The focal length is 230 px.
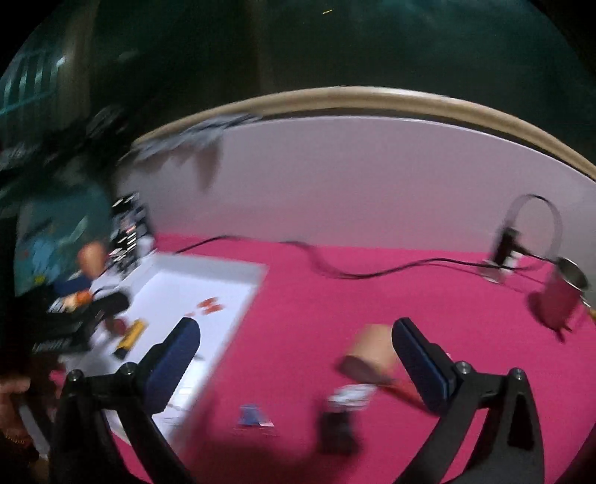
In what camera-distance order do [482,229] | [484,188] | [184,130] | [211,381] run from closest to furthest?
[211,381] → [484,188] → [482,229] → [184,130]

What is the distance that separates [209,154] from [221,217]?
14.5 centimetres

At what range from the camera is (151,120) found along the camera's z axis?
484mm

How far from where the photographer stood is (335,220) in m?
0.434

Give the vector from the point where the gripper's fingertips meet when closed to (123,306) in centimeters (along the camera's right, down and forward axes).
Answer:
(-14.5, 1.0, 1.9)

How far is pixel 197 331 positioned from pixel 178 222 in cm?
51.2

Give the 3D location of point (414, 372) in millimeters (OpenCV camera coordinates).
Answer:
(52, 53, 80)

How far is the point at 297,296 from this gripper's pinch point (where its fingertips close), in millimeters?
216

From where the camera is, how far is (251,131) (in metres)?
0.381

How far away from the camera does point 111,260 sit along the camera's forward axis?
0.389m

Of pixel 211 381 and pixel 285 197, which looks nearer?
pixel 211 381

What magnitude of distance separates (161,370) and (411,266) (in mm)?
401

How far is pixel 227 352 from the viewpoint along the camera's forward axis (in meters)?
0.258

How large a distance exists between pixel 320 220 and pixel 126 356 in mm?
414

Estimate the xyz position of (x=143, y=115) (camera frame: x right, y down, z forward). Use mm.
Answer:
(-446, -400, 474)

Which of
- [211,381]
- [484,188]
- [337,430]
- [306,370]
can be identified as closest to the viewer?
[337,430]

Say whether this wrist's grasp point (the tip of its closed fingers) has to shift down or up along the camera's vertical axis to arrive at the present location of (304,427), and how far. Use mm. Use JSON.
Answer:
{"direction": "down", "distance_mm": 135}

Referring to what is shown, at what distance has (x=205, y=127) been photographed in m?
0.393

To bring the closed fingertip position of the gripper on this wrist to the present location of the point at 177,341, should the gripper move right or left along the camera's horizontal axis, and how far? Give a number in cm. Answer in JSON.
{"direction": "left", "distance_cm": 5.2}

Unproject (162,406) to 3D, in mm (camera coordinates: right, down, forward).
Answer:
(-51, 60, 62)

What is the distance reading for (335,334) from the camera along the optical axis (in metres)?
0.275

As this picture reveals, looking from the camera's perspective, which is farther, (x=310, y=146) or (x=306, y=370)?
(x=310, y=146)

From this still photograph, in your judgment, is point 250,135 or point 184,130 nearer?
point 250,135

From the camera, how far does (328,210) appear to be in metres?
0.429

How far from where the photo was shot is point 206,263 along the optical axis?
0.380 meters

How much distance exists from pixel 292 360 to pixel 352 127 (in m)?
0.364

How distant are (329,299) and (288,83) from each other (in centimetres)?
48.3
